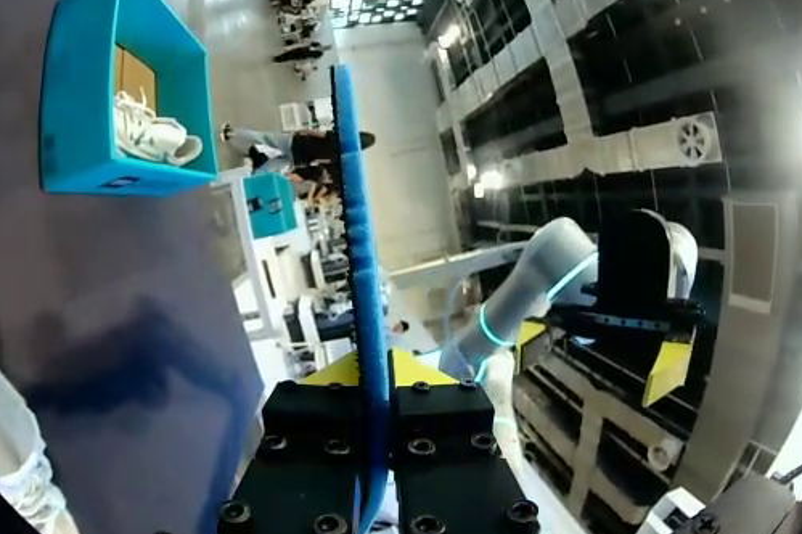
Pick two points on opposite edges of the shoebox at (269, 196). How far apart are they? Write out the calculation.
Actual size ≈ 28.0 cm
Edges: (265, 173), (277, 233)
Size in pixels = sqrt((277 - 265)^2 + (233 - 173)^2) = 61 px
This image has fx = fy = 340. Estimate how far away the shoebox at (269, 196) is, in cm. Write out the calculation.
Distance from the camera = focal length * actual size / size in pixels = 340 * 28.0 / 61 = 156.1 cm
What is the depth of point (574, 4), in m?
4.66
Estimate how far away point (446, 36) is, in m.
8.62
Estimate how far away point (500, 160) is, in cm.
787.8
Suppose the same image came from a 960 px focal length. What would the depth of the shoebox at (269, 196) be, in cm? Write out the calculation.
Distance from the camera = focal length * actual size / size in pixels = 960 * 28.0 / 61 = 440.7 cm
